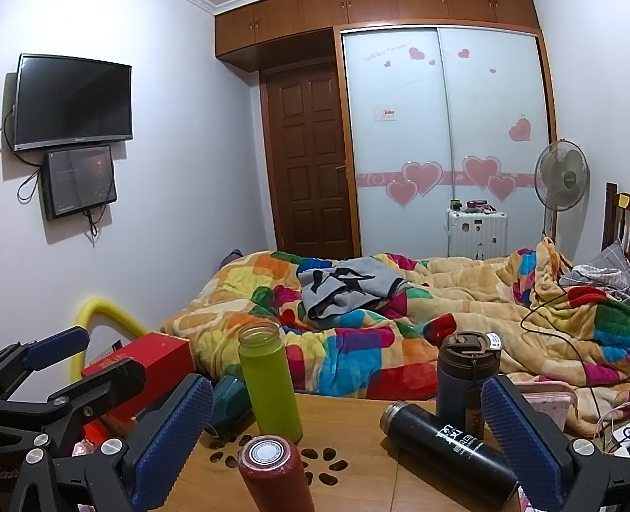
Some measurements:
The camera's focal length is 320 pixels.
* **sensor-to-cup at pixel (278, 484) distance:** 0.227 m
* **closer to camera (pixel (80, 335) vs the black flask at pixel (450, 453)):** Pixel (80, 335)
* **viewer distance to pixel (97, 148):** 1.200 m
* **distance camera to pixel (336, 49):** 1.978 m
* **pixel (363, 182) z-depth:** 2.269 m
* **pixel (271, 457) depth (from camera):** 0.243 m
